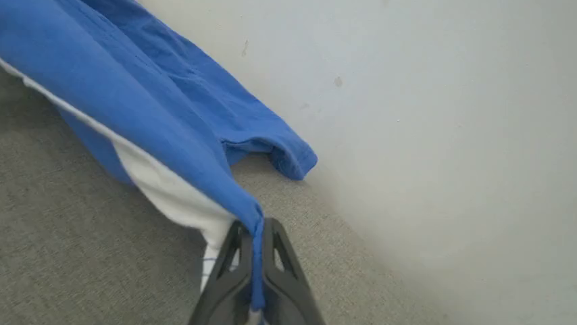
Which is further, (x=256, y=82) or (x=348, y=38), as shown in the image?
(x=256, y=82)

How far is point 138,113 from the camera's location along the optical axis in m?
0.122

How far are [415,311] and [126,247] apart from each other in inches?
9.37

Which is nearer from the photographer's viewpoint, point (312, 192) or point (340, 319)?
point (340, 319)

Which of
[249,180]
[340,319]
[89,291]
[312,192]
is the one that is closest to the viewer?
[89,291]

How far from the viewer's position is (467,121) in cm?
30.9

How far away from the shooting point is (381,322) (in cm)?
25.0

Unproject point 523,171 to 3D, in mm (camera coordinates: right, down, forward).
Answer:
(200, 9, 298)

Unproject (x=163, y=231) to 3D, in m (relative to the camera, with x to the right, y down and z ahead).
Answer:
(-0.079, 0.043, 0.202)

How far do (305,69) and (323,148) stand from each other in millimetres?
94

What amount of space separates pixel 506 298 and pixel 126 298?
36.4cm

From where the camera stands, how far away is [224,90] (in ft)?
1.085

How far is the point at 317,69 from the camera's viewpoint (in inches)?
14.49

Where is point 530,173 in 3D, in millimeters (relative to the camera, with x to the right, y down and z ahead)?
(204, 10, 296)

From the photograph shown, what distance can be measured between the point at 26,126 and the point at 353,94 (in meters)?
0.286

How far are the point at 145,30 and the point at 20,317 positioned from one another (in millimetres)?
261

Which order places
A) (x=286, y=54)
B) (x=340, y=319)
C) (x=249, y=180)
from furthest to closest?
(x=286, y=54) → (x=249, y=180) → (x=340, y=319)

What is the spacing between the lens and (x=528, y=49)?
0.266m

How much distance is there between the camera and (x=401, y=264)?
404 mm

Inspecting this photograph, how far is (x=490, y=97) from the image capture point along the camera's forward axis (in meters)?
0.292

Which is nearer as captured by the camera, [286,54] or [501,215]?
[501,215]

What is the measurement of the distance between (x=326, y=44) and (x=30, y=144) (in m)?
0.276

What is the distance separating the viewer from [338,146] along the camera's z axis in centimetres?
39.3
